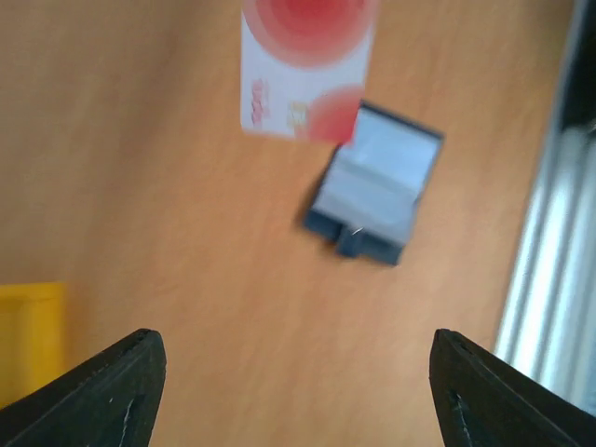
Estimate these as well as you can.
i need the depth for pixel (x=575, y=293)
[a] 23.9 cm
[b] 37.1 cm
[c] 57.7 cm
b
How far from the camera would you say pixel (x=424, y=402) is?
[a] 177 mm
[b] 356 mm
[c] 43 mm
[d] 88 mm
b
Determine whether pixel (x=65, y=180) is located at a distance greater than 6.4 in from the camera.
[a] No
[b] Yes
b
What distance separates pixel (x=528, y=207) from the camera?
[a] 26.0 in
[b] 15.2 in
b
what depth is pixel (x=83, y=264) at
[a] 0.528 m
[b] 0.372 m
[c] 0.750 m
b
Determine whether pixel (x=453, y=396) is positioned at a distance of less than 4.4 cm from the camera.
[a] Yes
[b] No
b
